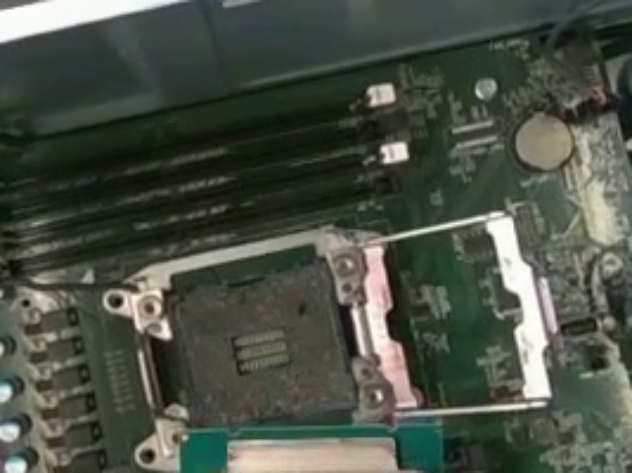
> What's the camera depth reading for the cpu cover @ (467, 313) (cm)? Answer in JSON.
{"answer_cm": 33.8}
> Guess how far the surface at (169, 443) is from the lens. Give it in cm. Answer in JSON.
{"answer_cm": 32.5}
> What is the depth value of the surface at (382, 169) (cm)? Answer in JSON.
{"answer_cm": 33.2}
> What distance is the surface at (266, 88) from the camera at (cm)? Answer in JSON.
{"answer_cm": 33.5}
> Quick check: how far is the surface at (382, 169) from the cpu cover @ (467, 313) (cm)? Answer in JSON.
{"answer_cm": 5.9}
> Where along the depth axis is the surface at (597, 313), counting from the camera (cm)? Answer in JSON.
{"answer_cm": 33.0}
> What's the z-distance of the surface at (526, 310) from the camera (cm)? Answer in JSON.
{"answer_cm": 29.3}
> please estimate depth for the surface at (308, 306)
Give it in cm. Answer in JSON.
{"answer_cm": 33.2}
